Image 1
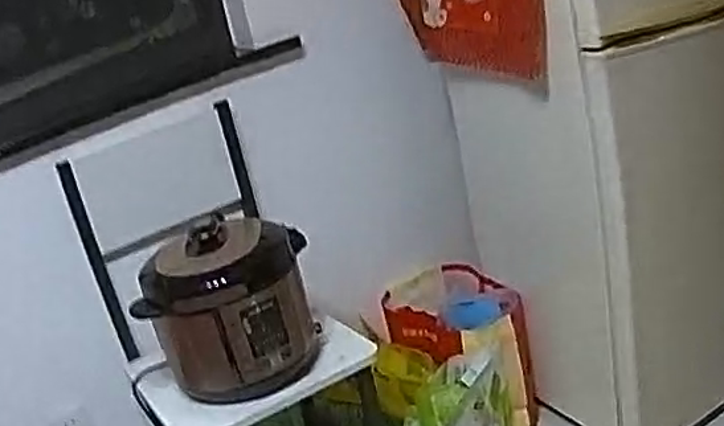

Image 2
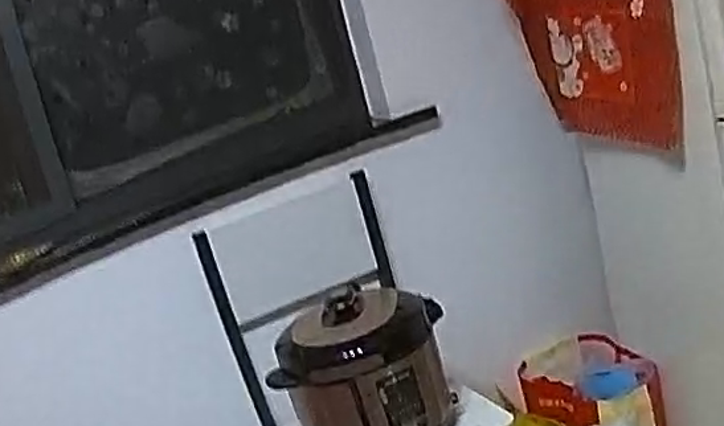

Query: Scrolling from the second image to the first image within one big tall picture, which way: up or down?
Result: down
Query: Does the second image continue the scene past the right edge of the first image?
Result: no
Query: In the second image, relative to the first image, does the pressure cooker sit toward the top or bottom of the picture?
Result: bottom
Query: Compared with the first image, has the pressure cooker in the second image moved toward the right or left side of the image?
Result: right
